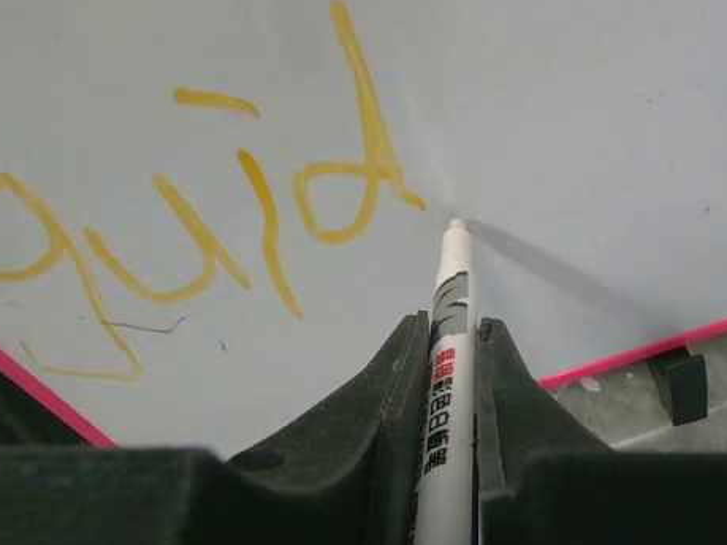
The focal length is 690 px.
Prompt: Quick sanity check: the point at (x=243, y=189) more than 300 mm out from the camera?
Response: no

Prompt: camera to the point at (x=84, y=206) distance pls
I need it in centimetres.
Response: 18.7

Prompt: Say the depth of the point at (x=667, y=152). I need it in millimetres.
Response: 177

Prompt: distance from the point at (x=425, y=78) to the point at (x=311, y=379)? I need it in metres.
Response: 0.112

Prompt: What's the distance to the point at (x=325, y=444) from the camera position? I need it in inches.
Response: 3.3

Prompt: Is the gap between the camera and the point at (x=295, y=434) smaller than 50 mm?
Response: no

